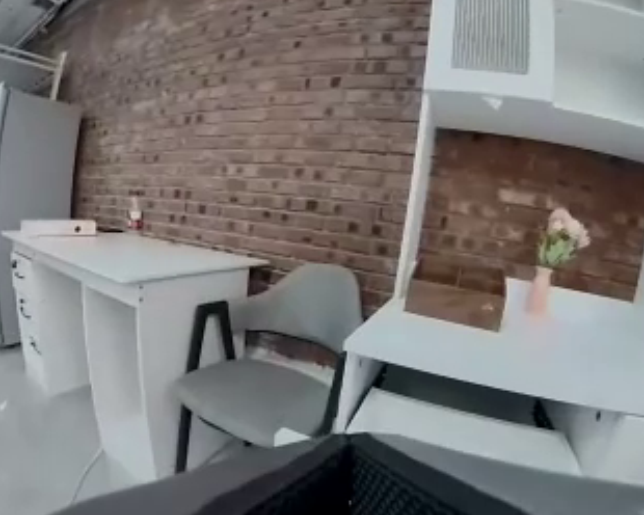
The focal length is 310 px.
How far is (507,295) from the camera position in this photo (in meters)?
0.832

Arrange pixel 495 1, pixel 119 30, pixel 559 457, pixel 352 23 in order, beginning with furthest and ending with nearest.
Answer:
pixel 119 30, pixel 352 23, pixel 495 1, pixel 559 457

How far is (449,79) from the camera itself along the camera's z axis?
655 mm

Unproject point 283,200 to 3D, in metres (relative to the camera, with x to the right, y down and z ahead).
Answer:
(-0.148, -0.221, 1.202)

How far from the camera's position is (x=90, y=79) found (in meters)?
1.753

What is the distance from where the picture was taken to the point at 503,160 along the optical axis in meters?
0.892

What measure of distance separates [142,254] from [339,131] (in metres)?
0.827

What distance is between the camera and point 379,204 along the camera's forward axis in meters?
1.062

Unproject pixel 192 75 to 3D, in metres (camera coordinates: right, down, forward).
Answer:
(-0.632, -0.882, 1.371)

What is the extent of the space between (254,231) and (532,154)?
3.421 feet

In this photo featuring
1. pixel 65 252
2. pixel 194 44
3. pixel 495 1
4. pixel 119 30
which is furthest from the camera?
pixel 119 30

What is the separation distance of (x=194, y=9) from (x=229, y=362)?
5.647 feet

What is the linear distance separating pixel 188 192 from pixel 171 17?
1.040 meters

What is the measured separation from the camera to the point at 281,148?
3.927 feet

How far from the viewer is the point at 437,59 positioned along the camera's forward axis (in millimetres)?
663

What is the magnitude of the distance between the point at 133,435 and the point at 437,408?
0.977m

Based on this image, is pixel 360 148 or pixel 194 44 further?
pixel 194 44

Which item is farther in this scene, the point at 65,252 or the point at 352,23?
the point at 352,23

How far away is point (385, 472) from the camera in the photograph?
80 millimetres

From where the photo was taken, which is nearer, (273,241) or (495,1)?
(495,1)

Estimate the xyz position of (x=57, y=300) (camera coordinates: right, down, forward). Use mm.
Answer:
(-1175, 170, 1166)

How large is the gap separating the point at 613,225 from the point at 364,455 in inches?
44.79

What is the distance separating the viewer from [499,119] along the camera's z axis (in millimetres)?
743
